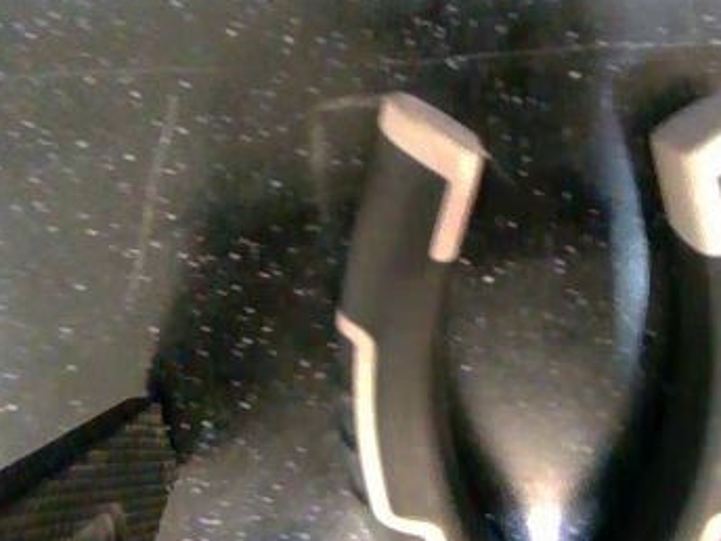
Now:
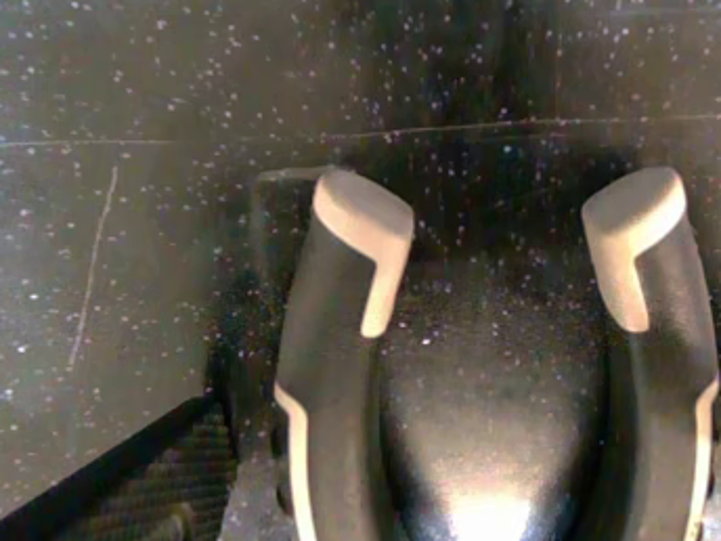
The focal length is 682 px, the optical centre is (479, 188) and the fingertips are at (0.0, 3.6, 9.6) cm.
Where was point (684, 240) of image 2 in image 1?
out of view
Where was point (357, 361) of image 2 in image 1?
[427, 288]
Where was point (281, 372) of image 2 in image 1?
[347, 301]
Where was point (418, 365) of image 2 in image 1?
[480, 304]
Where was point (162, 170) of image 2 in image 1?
[221, 100]
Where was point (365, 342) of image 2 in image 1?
[435, 267]
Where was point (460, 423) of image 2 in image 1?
[522, 365]
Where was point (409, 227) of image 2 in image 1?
[480, 149]
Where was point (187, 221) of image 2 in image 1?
[246, 152]
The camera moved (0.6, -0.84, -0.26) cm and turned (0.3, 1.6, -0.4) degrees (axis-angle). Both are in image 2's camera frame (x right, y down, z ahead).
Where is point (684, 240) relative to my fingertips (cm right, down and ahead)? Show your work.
Same point in image 1: out of view, so can't triangulate
Estimated depth ≈ 7.8 cm
Right of the camera = (x − centre x) × depth / focal length = (684 − 479) × 7.8 / 682 = 2.3 cm
Down from the camera = (y − centre y) × depth / focal length = (240 − 188) × 7.8 / 682 = 0.6 cm
From the fingertips = (right, down, depth) − fingertips = (2.3, 0.6, 7.8) − (0.0, 3.6, 9.6) = (2.3, -3.0, -1.8) cm
Between the fingers? no
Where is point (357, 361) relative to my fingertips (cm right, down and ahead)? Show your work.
Same point in image 1: (427, 288)
Lens distortion: small
Corrected for the turn = (427, 288) rotated by (-0.3, -1.6, 0.4) degrees = (407, 291)
Parallax in y = 291 − 361 = -70 px
Pixels from centre = 291 − 188 = 103 px
Depth = (focal length × move down − pixels from centre × move ahead) / parallax = (682 × (-0.84) − 103 × (-0.26)) / (-70) = (-572.88 − (-26.78)) / (-70) = -546.1 / (-70) = 7.8 cm
Right of the camera = (x − centre x) × depth / focal length = (357 − 479) × 7.8 / 682 = -1.4 cm
Down from the camera = (y − centre y) × depth / focal length = (361 − 188) × 7.8 / 682 = 2.0 cm
From the fingertips = (right, down, depth) − fingertips = (-1.4, 2.0, 7.8) − (0.0, 3.6, 9.6) = (-1.4, -1.6, -1.8) cm
Between the fingers? no
